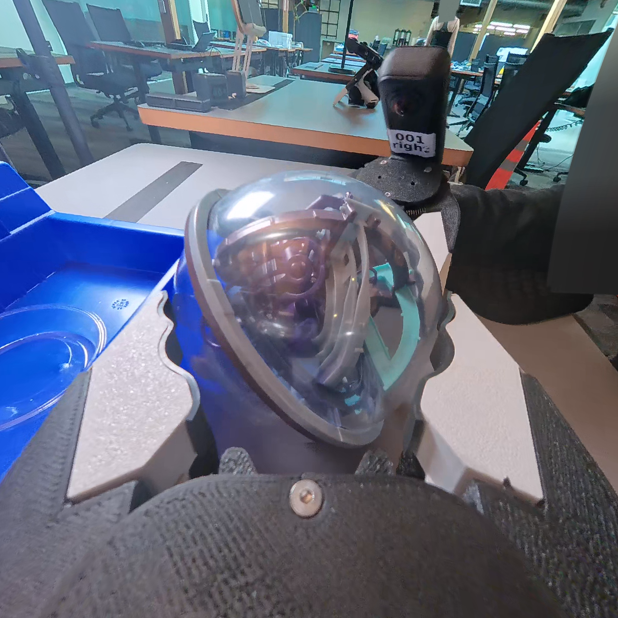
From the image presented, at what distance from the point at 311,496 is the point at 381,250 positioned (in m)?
0.103

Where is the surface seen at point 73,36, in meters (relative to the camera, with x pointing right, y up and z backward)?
(-2.360, 2.744, -2.761)

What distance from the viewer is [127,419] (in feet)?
0.221

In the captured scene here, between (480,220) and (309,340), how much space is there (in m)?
0.308

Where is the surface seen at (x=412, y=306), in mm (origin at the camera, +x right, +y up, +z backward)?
(47, 2, -125)

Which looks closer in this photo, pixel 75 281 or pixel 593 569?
pixel 593 569

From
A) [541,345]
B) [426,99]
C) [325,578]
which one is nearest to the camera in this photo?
[325,578]

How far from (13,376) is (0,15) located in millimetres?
6197

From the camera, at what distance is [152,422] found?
0.067m

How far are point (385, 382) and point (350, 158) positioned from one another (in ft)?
2.200

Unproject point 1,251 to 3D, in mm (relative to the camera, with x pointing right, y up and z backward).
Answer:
(-274, 52, -246)

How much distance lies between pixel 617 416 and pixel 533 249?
0.192m

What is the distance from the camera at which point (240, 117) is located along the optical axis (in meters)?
0.632

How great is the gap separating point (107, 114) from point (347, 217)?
4.937m

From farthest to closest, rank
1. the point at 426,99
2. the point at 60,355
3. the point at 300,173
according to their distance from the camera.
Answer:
the point at 60,355
the point at 426,99
the point at 300,173

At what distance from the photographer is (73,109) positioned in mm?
521

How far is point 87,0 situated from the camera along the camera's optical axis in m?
4.060

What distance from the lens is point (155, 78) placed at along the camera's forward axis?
4536mm

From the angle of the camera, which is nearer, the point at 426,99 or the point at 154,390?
the point at 154,390

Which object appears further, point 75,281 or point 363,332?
point 75,281

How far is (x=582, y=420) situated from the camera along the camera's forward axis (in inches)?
8.93

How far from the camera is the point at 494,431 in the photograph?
6.6 cm

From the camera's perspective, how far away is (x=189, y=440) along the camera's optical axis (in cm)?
6.8
